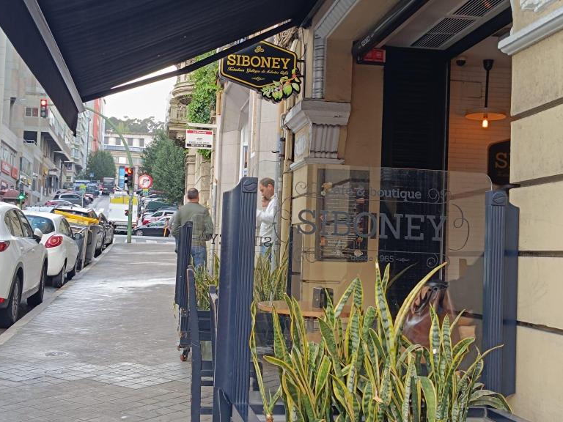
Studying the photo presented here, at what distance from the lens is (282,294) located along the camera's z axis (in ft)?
16.9

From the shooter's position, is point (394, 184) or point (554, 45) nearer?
point (554, 45)

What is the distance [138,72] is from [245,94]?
11.1 metres

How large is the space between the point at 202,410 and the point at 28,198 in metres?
77.1

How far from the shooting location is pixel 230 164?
21579 mm

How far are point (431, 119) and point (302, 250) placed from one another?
537cm

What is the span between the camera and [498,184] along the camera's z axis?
419 inches

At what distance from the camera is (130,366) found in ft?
24.6

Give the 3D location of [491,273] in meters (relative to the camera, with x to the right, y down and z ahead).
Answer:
(1.09, 0.33, 3.94)

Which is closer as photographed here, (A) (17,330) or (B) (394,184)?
(B) (394,184)

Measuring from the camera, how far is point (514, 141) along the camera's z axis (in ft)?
13.2

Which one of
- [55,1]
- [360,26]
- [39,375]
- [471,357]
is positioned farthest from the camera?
[360,26]

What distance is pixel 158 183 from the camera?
212 feet

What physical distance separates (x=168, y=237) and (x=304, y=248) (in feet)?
124

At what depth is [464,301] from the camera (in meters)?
4.42

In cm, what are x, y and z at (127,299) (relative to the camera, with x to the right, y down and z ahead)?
(-267, 154, 1306)

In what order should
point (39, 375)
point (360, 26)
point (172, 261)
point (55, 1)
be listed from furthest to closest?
1. point (172, 261)
2. point (360, 26)
3. point (39, 375)
4. point (55, 1)

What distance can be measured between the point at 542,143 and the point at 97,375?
191 inches

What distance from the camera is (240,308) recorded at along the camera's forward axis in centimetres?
360

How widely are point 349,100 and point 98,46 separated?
11.0ft

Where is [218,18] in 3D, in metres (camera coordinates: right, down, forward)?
(-0.72, -2.18, 8.53)

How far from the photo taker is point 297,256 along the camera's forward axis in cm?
509

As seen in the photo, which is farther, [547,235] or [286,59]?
[286,59]
